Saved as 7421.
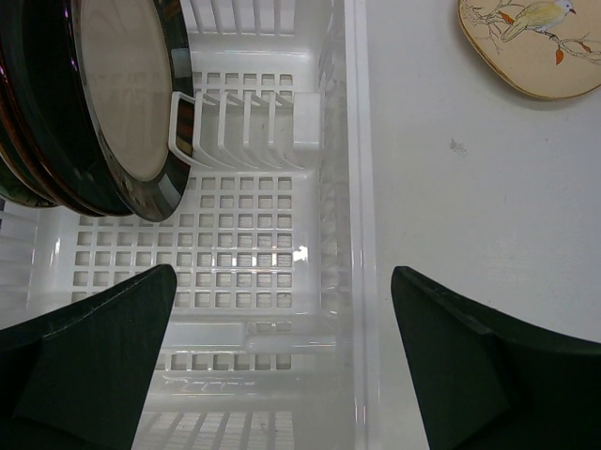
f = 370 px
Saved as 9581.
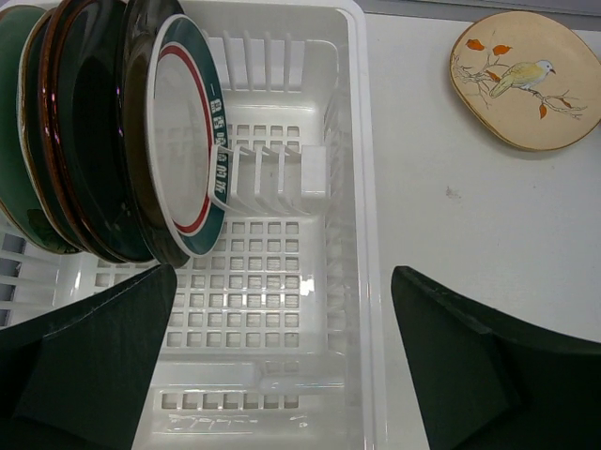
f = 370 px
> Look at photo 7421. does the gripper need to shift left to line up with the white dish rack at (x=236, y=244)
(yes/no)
Yes.
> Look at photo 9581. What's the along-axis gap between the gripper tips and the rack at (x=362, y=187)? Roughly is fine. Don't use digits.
Twelve centimetres.
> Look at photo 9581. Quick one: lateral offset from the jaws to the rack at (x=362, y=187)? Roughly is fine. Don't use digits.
Right by five centimetres.
